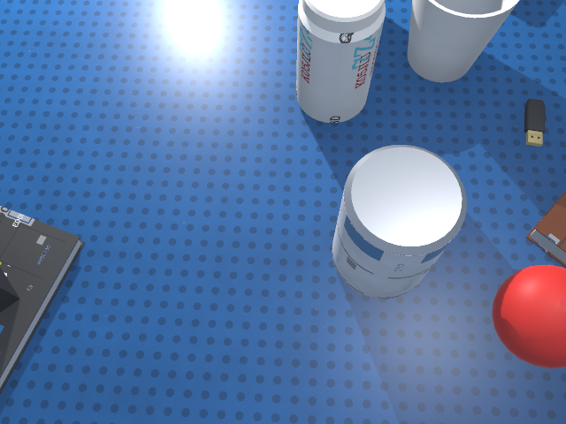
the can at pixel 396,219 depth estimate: 33.6 centimeters.
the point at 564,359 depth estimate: 36.6 centimeters.
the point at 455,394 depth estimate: 40.2 centimeters.
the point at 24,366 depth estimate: 41.2 centimeters.
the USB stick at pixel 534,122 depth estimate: 48.0 centimeters.
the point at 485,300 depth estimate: 42.8 centimeters.
